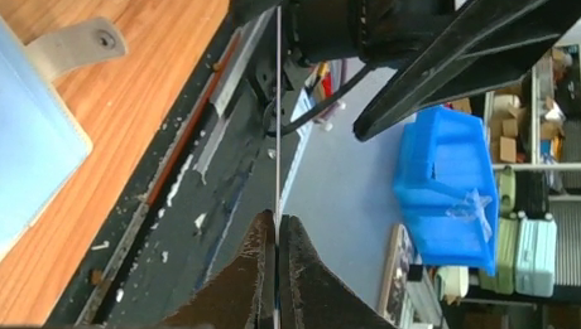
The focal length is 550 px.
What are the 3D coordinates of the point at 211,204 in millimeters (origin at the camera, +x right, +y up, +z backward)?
(-57, -29, -395)

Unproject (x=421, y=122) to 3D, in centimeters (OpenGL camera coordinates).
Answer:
(19.5, 6.2, -82.0)

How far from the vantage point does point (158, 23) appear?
0.349 meters

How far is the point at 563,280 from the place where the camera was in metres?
4.456

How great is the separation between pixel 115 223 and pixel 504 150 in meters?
5.061

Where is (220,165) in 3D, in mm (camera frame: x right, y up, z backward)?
(-52, -1, -407)

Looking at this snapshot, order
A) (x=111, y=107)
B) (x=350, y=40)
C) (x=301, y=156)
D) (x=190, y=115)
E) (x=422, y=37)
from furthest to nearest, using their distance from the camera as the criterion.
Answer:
(x=301, y=156) > (x=350, y=40) > (x=422, y=37) > (x=190, y=115) > (x=111, y=107)

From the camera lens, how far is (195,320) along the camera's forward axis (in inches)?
3.04

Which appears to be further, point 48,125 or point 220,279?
point 48,125

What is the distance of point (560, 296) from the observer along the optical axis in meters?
4.404

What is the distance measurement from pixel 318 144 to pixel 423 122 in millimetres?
304

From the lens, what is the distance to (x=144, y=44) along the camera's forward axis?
1.105ft

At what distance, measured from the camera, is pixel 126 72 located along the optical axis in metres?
0.322

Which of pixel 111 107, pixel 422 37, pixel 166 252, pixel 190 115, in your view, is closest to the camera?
pixel 111 107

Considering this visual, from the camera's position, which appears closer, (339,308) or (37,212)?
(339,308)

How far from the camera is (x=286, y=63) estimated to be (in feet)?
1.602

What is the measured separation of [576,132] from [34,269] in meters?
5.111

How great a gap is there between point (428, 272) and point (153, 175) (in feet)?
2.213

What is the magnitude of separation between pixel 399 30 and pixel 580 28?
14.5 cm

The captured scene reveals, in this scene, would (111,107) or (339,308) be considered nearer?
(339,308)

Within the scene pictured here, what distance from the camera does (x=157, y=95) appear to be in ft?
1.138

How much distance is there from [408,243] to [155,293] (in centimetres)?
54.9

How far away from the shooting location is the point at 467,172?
89.0 cm
